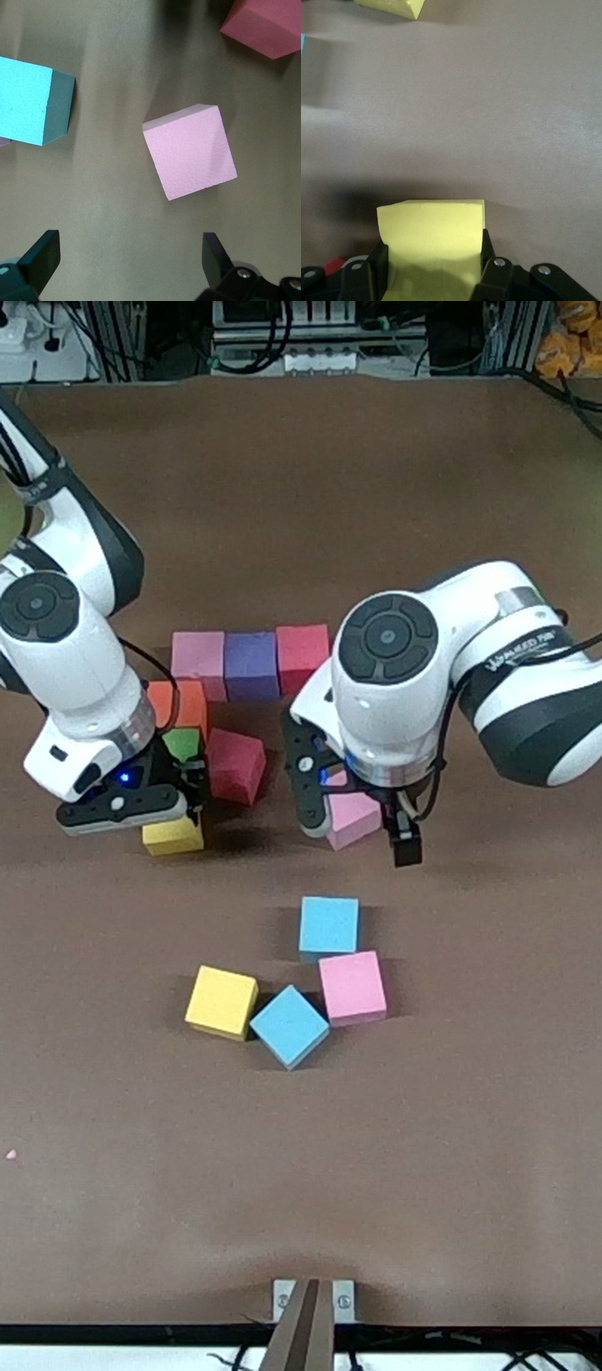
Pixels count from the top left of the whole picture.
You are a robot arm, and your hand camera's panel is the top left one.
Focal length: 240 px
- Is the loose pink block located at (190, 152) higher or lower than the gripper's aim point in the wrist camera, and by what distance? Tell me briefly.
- Around 6.0 centimetres up, I think.
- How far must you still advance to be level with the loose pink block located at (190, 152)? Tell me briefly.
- Around 2.8 centimetres to go.
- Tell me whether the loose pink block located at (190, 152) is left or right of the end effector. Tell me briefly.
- Right.
